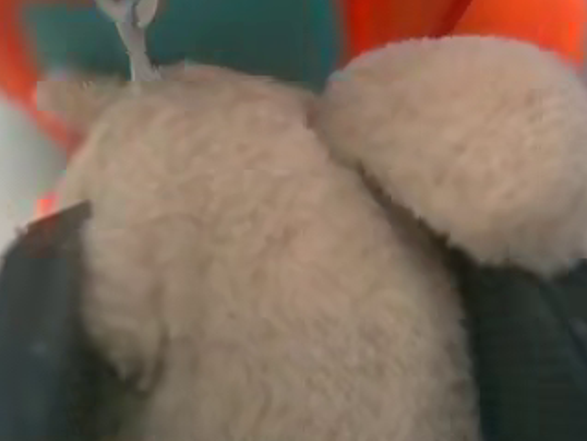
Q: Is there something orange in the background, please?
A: Yes, there are bright orange areas in the background.
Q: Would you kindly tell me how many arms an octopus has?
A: An octopus has eight arms.
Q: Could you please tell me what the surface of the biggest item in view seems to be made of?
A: Soft, fleecy fabric.
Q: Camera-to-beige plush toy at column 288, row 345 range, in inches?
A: 2.9
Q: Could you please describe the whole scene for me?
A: A fuzzy beige object, which looks like a soft toy, fills most of the view, with a rounded part sticking out at the upper right. Dark gripper parts show at the lower left and right edges. Behind it are blurry patches of bright orange and teal.
